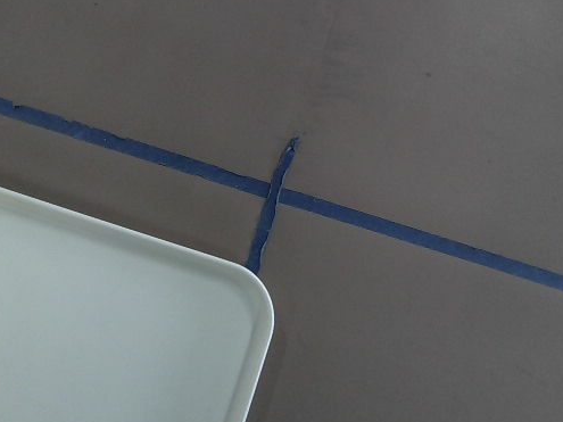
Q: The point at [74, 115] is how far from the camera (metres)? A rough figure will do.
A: 0.33
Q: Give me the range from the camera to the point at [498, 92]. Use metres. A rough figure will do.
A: 0.37
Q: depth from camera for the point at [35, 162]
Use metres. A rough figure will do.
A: 0.32
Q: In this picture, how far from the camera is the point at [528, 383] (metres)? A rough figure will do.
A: 0.34
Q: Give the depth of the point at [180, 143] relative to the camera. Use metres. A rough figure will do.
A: 0.33
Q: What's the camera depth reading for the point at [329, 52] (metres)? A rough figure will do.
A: 0.35
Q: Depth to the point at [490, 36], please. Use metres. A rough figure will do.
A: 0.37
